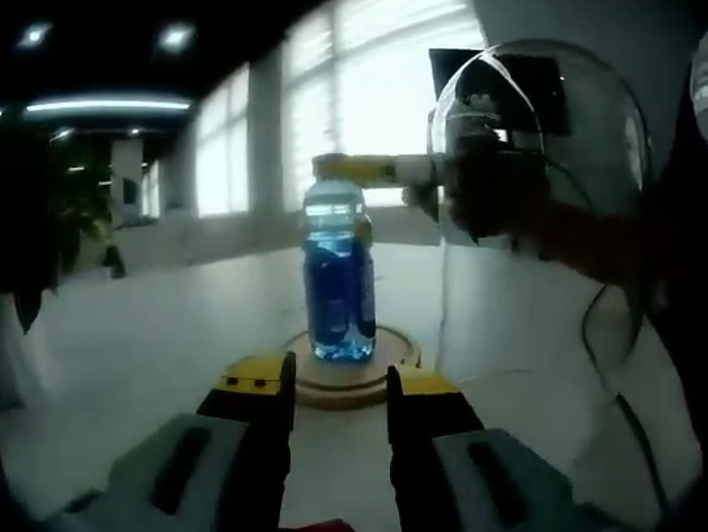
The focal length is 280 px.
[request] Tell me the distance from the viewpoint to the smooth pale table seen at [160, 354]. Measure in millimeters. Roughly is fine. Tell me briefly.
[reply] 293 mm or so.
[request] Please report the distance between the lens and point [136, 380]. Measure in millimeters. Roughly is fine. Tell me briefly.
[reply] Roughly 225 mm.
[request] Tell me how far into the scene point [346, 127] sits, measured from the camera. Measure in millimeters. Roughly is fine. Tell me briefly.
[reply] Estimated at 1795 mm.
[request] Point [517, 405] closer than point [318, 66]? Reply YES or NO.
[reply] YES
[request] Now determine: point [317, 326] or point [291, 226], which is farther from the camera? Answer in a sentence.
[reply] Point [291, 226], it's more distant.
